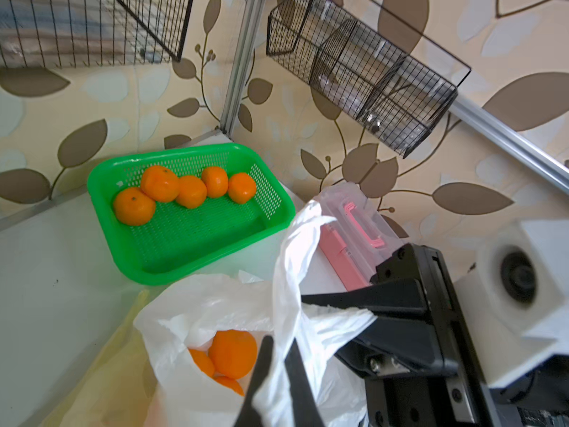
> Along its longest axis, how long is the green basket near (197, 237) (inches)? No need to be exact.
15 inches
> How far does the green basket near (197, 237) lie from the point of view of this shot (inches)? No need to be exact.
21 inches
